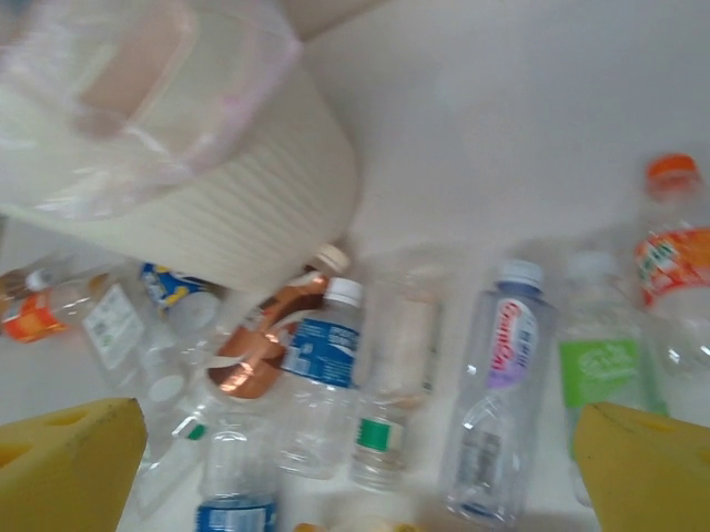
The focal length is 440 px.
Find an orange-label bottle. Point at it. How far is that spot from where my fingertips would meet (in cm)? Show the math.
Where the fingertips would meet: pixel (359, 421), depth ≈ 9.4 cm
Orange-label bottle: pixel (28, 321), depth ≈ 54.1 cm
Ahead = object depth - fingertip depth = 54.1 - 9.4 = 44.7 cm
Right of the fingertips ≈ -40.8 cm
Down from the fingertips ≈ 3.7 cm
Straight-line distance = √(ahead² + right² + down²) = √(44.7² + (-40.8)² + 3.7²) = 60.6 cm
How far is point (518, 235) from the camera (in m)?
0.370
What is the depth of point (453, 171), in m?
0.418
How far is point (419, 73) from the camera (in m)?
0.475
